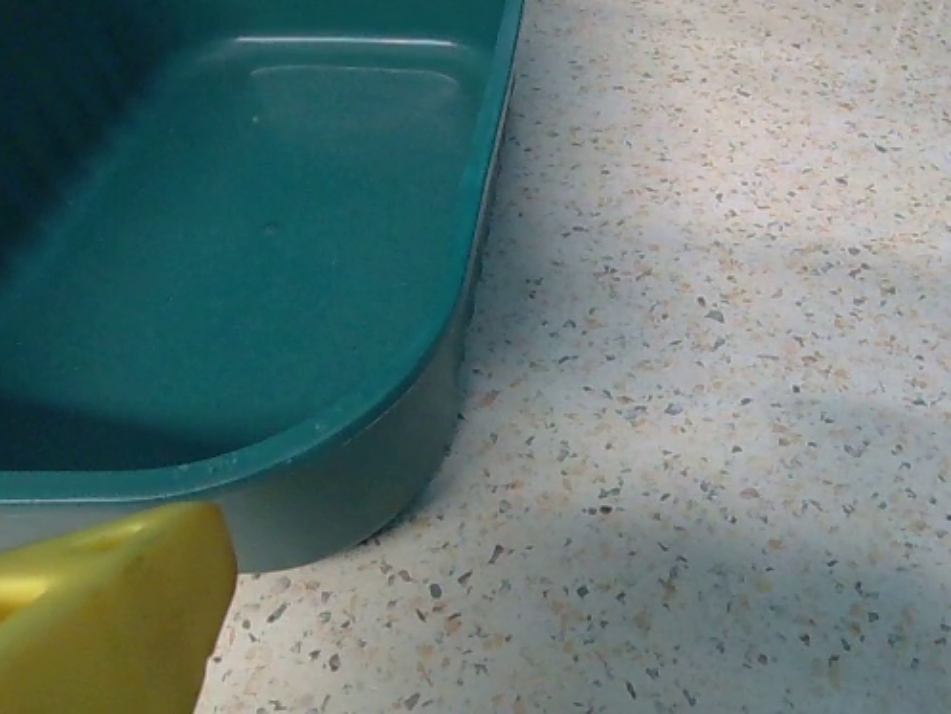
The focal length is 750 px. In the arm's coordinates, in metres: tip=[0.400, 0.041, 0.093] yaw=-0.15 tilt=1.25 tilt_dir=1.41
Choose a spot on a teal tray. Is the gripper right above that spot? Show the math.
Teal tray: at (224, 178)
Going straight down, the gripper lands: below the picture
Error right in the picture ≈ -0.128 m
Error up in the picture ≈ 0.162 m
Picture right, in the arm's axes = (cos(yaw), sin(yaw)) = (cos(-0.15), sin(-0.15)) = (0.989, -0.149)
Picture up, in the arm's axes = (-sin(yaw), cos(yaw)) = (0.149, 0.989)
Move = error right · picture right + error up · picture up = -0.128 · (0.989, -0.149) + 0.162 · (0.149, 0.989) = (-0.102, 0.179) m
Target = tip + move = (0.400, 0.041) + (-0.102, 0.179) = (0.298, 0.220) m
Distance to move = √((-0.102)² + 0.179²) = 0.206 m
Lined up (within 0.02 m)? 0.206 ≥ 0.02, so no
